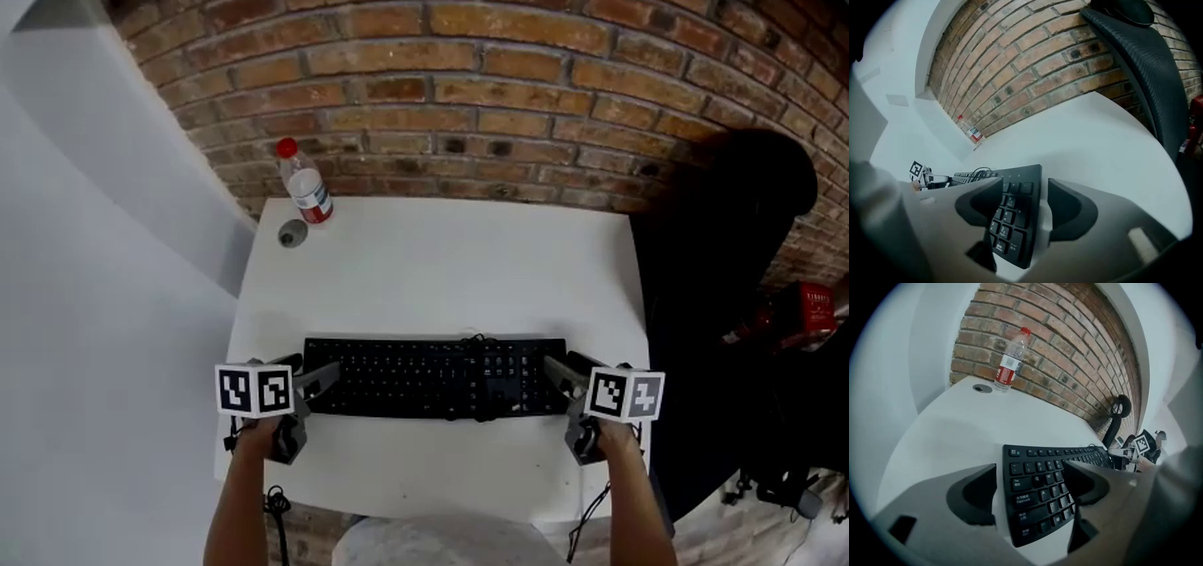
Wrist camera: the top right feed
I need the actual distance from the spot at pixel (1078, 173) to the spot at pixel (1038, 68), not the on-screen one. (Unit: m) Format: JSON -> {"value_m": 0.333}
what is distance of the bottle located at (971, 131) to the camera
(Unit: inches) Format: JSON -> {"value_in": 17.5}
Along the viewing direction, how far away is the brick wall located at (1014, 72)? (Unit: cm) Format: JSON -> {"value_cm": 27.3}
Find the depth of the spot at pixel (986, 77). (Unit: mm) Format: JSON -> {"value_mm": 305}
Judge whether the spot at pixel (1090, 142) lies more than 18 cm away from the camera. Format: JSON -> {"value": false}
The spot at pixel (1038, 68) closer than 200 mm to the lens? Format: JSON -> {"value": false}
